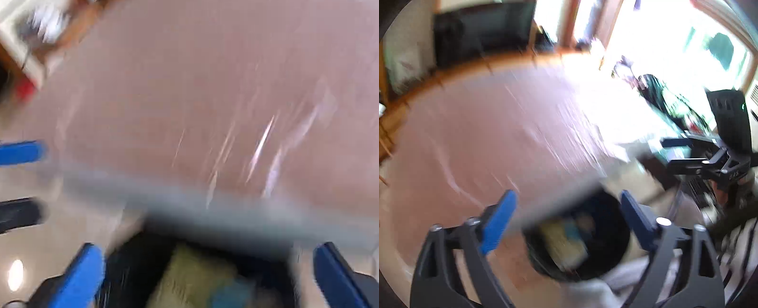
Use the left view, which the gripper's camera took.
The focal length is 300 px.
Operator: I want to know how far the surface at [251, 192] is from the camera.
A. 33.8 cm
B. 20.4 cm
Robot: B
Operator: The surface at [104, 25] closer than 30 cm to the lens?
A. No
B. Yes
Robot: A
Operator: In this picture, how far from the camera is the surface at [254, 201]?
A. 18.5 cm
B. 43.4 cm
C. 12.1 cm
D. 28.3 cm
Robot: A
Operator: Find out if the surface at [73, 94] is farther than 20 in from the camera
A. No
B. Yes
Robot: A
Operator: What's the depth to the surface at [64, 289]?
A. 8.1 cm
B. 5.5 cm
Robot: A
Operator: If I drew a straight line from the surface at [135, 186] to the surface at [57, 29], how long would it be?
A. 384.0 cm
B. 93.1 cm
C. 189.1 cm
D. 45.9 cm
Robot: C
